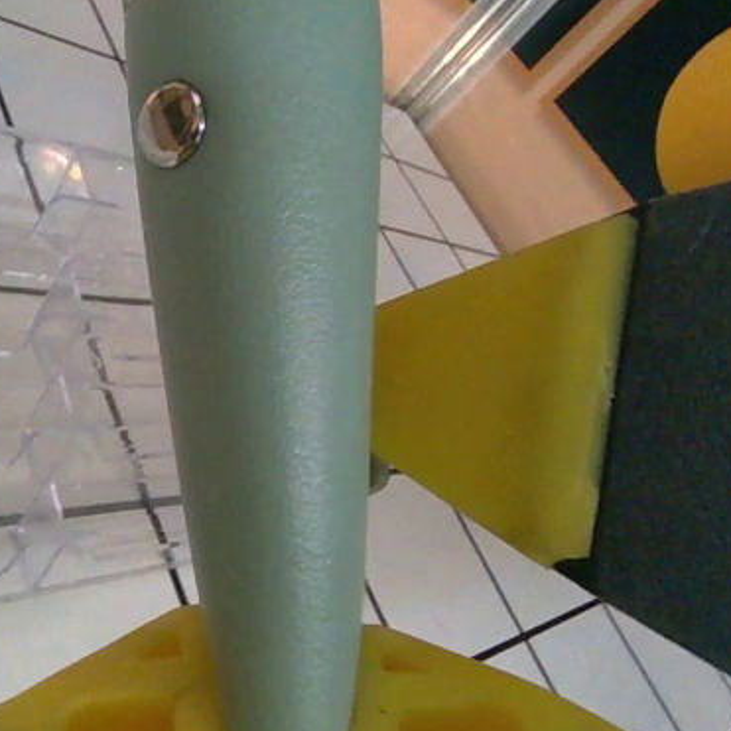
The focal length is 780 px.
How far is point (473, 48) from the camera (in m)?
0.788
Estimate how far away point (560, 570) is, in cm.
7.6
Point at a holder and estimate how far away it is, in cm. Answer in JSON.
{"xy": [274, 355], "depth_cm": 5.9}
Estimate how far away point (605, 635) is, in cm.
44.9
